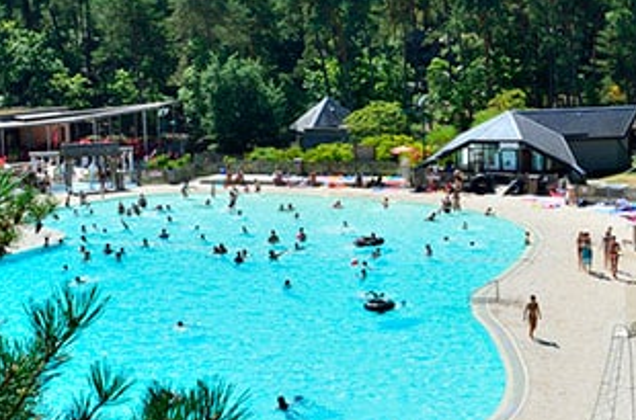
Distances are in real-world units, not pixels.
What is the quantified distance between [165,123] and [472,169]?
25.0m

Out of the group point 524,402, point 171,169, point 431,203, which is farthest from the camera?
point 171,169

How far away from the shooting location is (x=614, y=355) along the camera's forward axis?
23.2 meters

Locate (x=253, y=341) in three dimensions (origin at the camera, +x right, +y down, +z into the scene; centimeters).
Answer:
(-167, 339, 2820)

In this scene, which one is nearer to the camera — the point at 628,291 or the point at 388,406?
the point at 388,406

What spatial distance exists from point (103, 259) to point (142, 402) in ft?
116

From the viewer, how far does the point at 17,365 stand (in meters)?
3.85

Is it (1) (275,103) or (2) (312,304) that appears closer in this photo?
(2) (312,304)

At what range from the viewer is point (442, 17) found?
7845 centimetres

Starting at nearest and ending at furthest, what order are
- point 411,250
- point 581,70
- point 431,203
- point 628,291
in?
1. point 628,291
2. point 411,250
3. point 431,203
4. point 581,70

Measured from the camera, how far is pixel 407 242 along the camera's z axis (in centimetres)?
3978

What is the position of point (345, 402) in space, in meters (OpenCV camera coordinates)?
(0.58, 4.06, 23.02)

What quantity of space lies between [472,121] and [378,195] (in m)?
14.1

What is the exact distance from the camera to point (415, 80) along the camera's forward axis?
73446mm

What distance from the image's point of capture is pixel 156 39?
2898 inches

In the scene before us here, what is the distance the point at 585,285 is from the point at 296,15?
1731 inches

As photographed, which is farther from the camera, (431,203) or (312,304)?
(431,203)

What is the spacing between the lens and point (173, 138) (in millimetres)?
65334

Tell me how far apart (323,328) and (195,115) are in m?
38.7

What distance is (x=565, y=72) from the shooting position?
68.7 meters

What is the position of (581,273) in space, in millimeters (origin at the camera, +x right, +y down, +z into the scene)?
(7767, 1866, 32092)

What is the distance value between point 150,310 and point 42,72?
151 ft

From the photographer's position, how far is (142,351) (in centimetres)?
2768
